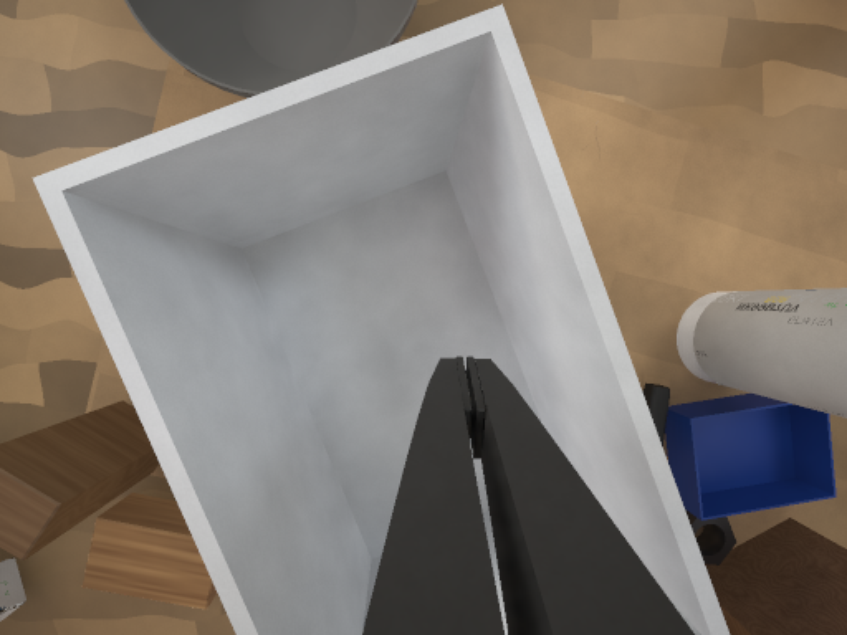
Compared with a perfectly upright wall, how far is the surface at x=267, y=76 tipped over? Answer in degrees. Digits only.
52
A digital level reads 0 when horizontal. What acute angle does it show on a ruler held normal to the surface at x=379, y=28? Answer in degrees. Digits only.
48
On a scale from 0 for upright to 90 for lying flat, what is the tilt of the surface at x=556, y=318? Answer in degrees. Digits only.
0
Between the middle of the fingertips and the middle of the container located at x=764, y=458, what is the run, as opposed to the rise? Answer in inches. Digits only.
9
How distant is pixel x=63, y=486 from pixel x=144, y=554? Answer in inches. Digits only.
3
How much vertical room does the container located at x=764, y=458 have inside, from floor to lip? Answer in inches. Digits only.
1
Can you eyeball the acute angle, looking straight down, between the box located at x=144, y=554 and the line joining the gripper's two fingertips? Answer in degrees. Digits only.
13
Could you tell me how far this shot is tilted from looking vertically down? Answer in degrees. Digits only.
4
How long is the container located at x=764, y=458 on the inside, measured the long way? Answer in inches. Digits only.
3
